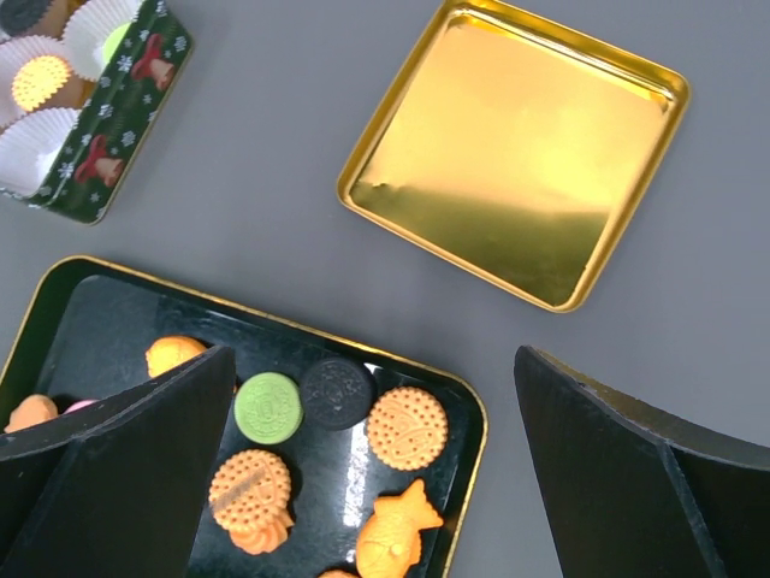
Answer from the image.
**Question:** I'm wondering whether the black disc at pixel 338,385 is less wide than 8 cm. Write 1 for yes and 0 for no.
**Answer:** 1

**Question:** Is the orange fish at pixel 389,548 nearer to the camera than the orange round at pixel 43,75, or the other way round?
**Answer:** orange fish

**Question:** Give me the depth of the green disc at pixel 268,408. Use centimeters. Just the number.
**Answer:** 29.5

**Question:** Range to the black disc at pixel 338,385? Use centimeters. Just the number.
**Answer:** 28.7

